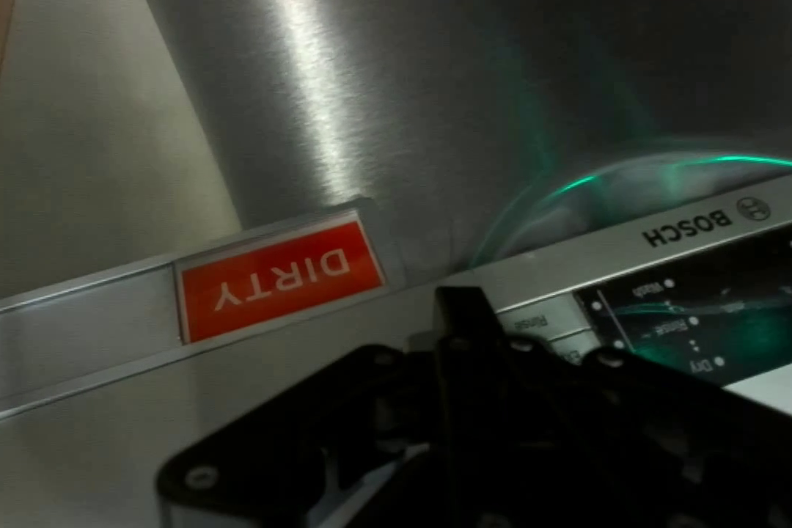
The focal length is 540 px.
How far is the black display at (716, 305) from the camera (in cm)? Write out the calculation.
True span ≈ 4.5 cm
Opposite edges: (701, 255), (740, 379)
Span in pixels = √((740 - 701)² + (379 - 255)²) = 130 px
Distance from the camera = focal length · true span / span in pixels = 540 · 4.5 / 130 = 18.7 cm
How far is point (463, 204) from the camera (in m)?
0.232
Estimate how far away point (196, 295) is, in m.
0.208
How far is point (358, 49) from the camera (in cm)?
31.2
